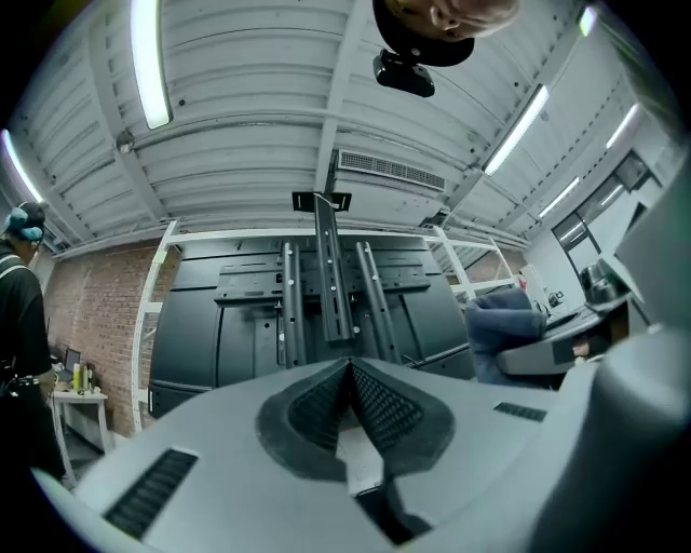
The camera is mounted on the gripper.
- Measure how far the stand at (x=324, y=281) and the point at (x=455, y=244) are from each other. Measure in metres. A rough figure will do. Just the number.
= 1.31
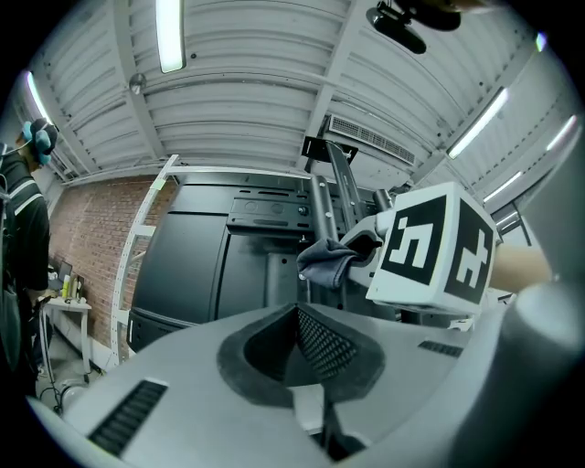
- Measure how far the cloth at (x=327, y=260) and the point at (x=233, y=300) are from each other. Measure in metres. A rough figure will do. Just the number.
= 0.25
